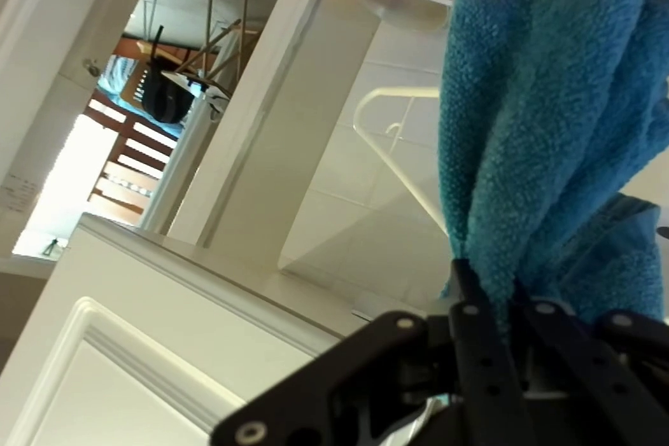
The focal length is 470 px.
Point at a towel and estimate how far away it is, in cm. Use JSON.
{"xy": [559, 116], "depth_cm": 13.3}
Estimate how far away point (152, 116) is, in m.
3.928
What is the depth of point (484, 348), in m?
0.102
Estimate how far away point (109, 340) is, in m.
0.371
